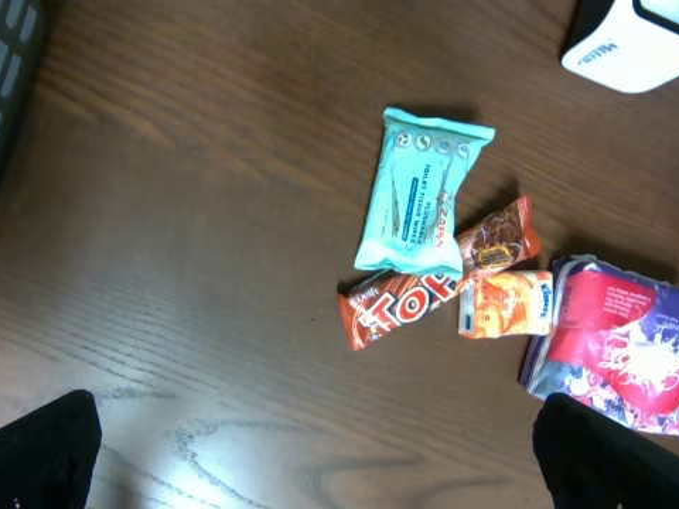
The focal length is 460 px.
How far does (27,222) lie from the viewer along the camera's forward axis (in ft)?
1.056

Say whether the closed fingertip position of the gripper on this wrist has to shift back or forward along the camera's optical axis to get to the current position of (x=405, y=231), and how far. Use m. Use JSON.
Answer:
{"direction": "forward", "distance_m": 0.261}

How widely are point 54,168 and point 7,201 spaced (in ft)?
0.132

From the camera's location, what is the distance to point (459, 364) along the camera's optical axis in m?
0.407

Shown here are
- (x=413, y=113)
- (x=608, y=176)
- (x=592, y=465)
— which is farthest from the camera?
(x=608, y=176)

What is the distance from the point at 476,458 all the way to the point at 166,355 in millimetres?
286

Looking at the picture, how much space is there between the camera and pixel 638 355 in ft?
1.223

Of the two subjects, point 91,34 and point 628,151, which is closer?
point 91,34

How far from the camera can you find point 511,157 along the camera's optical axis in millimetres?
406

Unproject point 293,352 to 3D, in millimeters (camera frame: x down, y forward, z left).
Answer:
(80, 373, 38)

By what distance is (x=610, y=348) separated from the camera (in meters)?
0.368

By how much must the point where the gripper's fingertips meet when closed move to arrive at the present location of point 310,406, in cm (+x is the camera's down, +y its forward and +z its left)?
(9.2, 28.4, 1.8)

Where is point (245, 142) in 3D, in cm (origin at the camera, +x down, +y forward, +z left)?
(-8.8, 35.4, 7.4)

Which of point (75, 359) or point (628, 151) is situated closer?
point (75, 359)

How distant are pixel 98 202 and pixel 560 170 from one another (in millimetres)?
388

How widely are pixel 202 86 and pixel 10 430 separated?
0.319m

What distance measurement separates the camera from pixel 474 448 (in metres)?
0.416

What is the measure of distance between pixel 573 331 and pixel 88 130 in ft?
1.315

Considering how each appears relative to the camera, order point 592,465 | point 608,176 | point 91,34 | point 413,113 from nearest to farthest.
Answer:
point 592,465, point 91,34, point 413,113, point 608,176

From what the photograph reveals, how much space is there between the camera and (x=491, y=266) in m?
0.366

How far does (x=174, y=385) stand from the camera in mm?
353

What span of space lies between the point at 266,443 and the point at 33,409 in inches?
7.08

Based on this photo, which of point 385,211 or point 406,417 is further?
point 406,417

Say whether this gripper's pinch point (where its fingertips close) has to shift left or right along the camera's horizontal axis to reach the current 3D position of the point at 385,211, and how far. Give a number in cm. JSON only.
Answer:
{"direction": "right", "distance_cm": 4.1}

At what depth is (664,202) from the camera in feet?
1.461

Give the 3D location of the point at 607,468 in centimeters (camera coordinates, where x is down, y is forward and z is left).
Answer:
(3.5, 7.7, -4.4)

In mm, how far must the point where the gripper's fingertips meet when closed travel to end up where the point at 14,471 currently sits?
52
